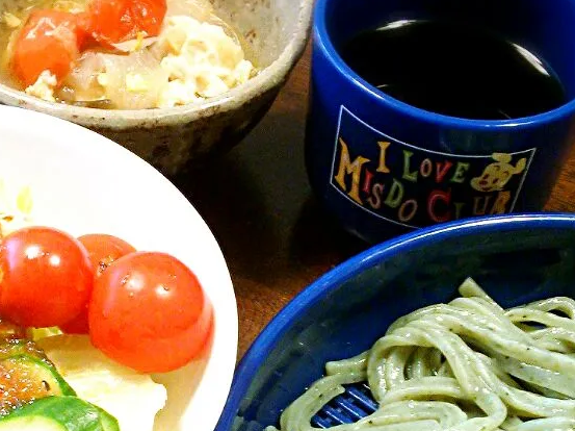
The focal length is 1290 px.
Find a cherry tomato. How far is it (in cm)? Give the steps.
Position in the image: (150, 312)
Edge pixels: (95, 275), (203, 349)
Size in pixels = √((203 − 95)² + (349 − 275)²) = 131 px
Physical size ≈ 3.0 cm
Depth = focal length × physical size ÷ size in pixels = 1290 × 3.0 ÷ 131 = 29.5 cm
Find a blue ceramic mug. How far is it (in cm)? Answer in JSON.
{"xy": [428, 146], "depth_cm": 31.8}
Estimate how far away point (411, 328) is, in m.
0.328
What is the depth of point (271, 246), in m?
0.375
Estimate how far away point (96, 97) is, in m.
0.365
